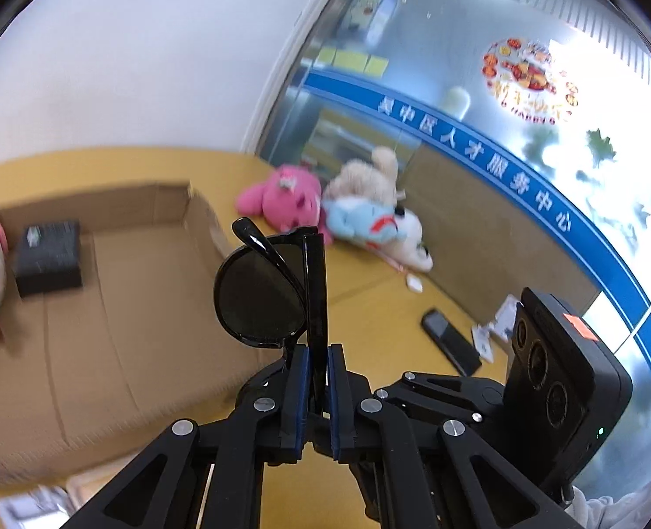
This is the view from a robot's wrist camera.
point column 518, row 375 z distance from camera (centimetres):
10.8
depth of point column 529, row 418 (centimetres):
8.3
distant one of point column 322, row 83, point column 505, row 144:
point column 322, row 83
